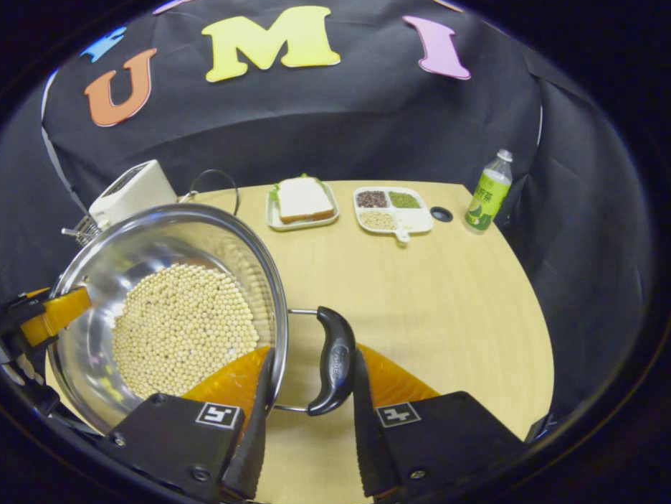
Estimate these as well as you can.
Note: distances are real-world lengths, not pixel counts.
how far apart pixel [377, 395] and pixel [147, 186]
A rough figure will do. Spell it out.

twenty-four inches

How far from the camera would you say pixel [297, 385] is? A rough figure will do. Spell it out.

ten inches

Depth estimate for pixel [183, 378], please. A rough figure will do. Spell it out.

five inches

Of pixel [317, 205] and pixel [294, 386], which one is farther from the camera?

pixel [317, 205]

